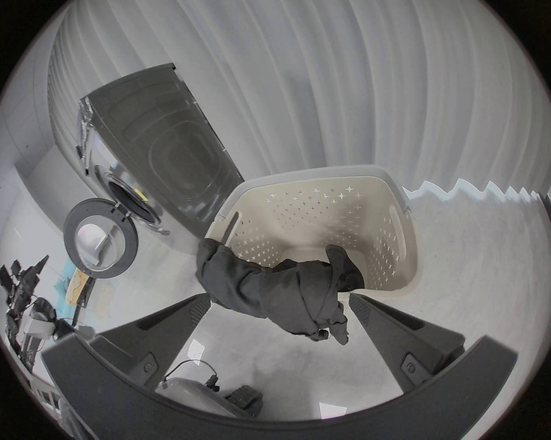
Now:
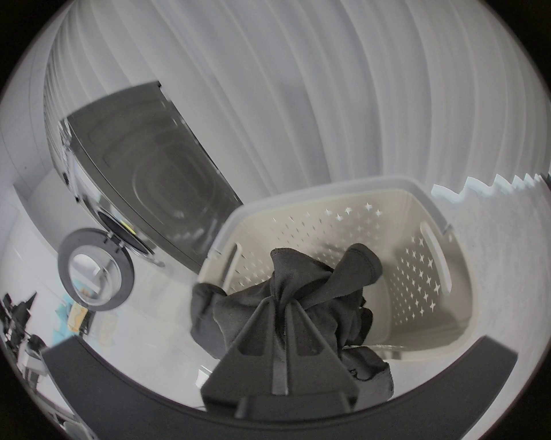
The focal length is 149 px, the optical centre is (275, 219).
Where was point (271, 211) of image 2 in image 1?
[269, 187]
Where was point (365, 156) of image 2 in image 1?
[359, 147]
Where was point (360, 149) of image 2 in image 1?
[355, 140]
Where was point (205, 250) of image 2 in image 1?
[206, 220]
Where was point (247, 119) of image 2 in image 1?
[255, 104]
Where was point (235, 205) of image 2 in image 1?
[237, 182]
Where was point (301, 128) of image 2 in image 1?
[303, 116]
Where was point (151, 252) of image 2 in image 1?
[158, 219]
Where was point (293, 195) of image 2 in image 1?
[288, 174]
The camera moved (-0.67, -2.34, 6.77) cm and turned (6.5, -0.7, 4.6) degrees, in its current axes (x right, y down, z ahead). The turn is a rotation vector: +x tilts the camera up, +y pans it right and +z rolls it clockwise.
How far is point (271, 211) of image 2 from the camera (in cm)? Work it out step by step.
In image 1: (269, 187)
Lens distortion: small
Without the rotation = (269, 187) rotated by (-6.5, 0.7, -4.6) degrees = (269, 205)
Parallax in y = 205 − 211 = -6 px, too small to triangulate
Depth ≈ 33.2 cm
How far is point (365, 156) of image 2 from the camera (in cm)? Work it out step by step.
In image 1: (359, 147)
Lens distortion: too large to triangulate
Depth ≈ 44.6 cm
